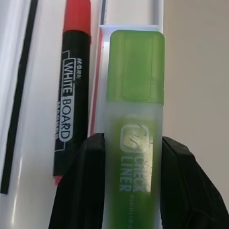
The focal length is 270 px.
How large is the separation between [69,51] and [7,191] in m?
0.088

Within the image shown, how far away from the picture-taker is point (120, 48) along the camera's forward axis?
0.423 feet

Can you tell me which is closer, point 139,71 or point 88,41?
point 139,71

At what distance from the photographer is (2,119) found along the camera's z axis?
15.1 cm

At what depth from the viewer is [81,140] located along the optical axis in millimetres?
145

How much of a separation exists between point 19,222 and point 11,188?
0.020 metres

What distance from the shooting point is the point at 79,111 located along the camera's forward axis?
14.9 cm

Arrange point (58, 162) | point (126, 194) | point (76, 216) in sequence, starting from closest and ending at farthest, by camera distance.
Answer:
point (76, 216), point (126, 194), point (58, 162)

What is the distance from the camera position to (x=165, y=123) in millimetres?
154

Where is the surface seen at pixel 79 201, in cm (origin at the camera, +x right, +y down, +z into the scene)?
(-1.0, 2.5, 7.6)

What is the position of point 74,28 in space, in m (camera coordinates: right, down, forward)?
(-0.024, -0.052, 0.165)

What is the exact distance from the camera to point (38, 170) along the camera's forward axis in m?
0.152

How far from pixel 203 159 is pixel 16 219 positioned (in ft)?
0.359

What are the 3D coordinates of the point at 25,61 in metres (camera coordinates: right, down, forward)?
(-0.056, -0.033, 0.170)

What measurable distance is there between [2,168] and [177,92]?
0.360 feet

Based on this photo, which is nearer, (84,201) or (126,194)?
(84,201)

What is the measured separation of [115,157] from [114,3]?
11.6 cm

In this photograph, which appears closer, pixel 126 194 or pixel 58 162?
pixel 126 194

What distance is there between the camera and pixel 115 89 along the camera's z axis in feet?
0.388

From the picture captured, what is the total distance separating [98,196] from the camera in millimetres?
81

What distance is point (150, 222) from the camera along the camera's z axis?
105 mm

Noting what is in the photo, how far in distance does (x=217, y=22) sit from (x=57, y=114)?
11.3cm

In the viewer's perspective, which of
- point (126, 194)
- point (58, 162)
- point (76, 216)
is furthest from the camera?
point (58, 162)
